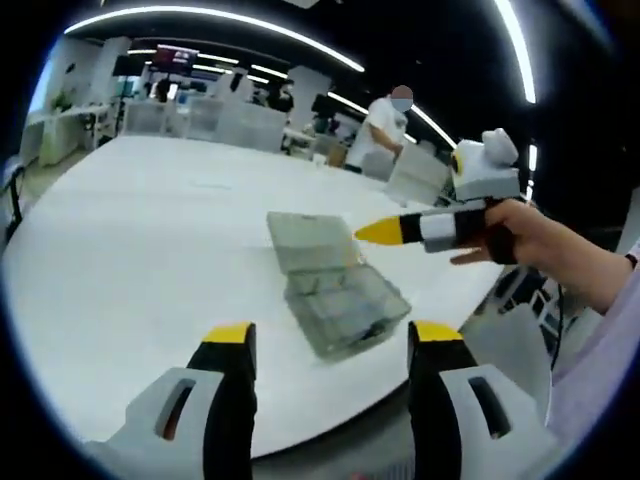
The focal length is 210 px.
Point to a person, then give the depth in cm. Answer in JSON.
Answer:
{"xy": [385, 126], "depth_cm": 146.7}

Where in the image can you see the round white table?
(129, 231)

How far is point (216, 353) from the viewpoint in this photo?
0.236 feet

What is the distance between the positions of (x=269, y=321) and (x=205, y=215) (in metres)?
0.272

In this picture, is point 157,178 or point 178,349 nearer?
point 178,349

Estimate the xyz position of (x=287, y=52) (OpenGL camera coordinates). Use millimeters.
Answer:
(-1008, 4487, -3819)

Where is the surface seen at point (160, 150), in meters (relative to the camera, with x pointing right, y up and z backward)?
(-0.672, 0.329, -0.609)

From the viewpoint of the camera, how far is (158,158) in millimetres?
537

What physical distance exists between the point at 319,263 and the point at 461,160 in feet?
0.813

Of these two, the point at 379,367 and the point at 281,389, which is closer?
the point at 281,389

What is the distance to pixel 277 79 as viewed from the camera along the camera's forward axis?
14.121 ft

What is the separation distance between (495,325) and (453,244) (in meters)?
2.669

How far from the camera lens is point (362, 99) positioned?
4621 mm

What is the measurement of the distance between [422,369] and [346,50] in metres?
4.763

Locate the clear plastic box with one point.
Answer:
[339,300]

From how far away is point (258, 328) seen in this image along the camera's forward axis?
9.19 inches

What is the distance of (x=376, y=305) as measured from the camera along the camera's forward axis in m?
0.322

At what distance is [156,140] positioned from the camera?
70.0 centimetres

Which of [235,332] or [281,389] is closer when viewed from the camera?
[235,332]

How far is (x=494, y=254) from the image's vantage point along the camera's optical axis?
185 mm
